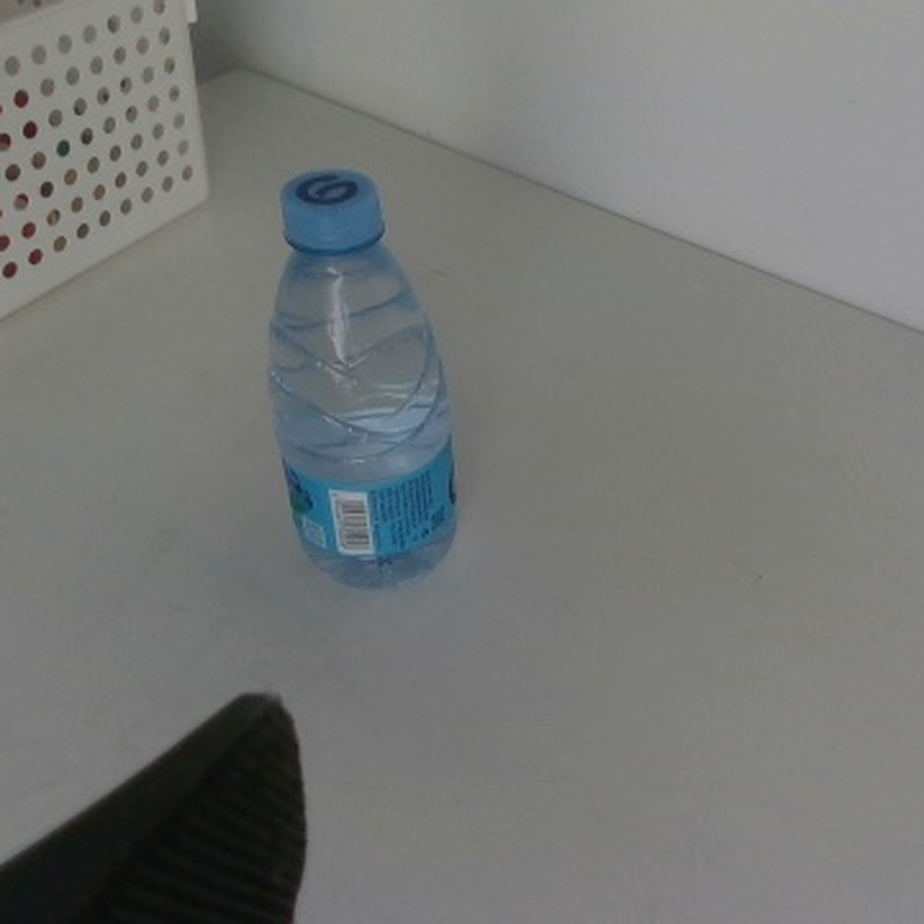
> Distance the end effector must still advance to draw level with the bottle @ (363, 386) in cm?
29.1 cm.
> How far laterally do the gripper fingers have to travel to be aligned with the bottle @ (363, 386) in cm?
Left: 9.0 cm.
